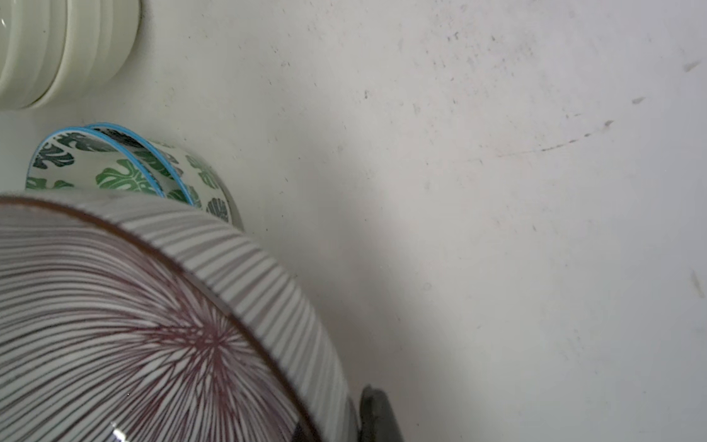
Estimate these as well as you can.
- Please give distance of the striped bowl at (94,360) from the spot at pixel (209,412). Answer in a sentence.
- The distance is about 36 millimeters.
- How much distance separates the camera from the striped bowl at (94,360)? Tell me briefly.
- Around 128 millimeters.
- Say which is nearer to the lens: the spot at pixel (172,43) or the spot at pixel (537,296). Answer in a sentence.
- The spot at pixel (537,296) is in front.
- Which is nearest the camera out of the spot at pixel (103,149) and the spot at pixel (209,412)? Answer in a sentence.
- The spot at pixel (209,412) sits closer.
